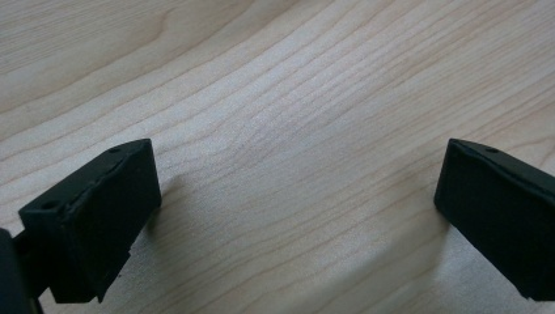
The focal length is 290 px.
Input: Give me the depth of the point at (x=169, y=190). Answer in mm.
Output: Close to 97 millimeters.
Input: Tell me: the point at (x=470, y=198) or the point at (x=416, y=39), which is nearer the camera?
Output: The point at (x=470, y=198) is in front.
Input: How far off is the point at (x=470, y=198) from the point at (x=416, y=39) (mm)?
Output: Roughly 81 millimeters.
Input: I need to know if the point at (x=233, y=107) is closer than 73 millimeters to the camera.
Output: no
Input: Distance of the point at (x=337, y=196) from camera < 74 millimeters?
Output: no
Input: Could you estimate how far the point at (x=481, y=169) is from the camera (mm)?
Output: That's 69 millimeters.
